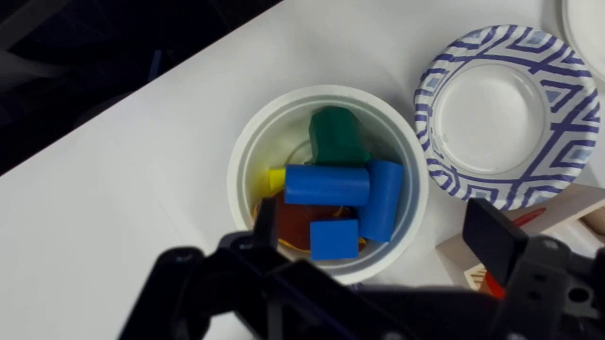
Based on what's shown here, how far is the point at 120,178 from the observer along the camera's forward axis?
1.074 feet

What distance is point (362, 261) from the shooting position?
0.284 meters

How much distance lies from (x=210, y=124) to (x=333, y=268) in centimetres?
17.1

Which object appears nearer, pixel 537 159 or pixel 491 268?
pixel 491 268

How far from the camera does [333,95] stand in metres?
0.263

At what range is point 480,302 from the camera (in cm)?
9.1

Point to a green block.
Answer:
(336, 136)

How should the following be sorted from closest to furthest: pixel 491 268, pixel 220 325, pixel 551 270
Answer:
pixel 551 270 < pixel 491 268 < pixel 220 325

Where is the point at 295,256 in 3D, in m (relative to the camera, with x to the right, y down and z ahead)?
(-0.008, 0.067, 0.276)

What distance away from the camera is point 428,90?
28.2cm

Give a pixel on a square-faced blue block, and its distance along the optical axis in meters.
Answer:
[333, 239], 0.273 meters

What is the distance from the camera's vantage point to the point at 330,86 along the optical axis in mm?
263

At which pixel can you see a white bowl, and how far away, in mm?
(283, 138), 295 mm

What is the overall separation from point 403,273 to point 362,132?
149 millimetres

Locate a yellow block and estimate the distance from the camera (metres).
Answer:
[276, 179], 0.295 metres

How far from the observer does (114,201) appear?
1.082 ft

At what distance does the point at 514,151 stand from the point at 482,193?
6.3 cm

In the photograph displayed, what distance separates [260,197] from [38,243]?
228 millimetres

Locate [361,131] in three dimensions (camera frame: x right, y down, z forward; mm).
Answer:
(48, -34, 297)

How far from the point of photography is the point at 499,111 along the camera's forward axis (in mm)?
318

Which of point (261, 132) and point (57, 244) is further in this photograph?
point (57, 244)
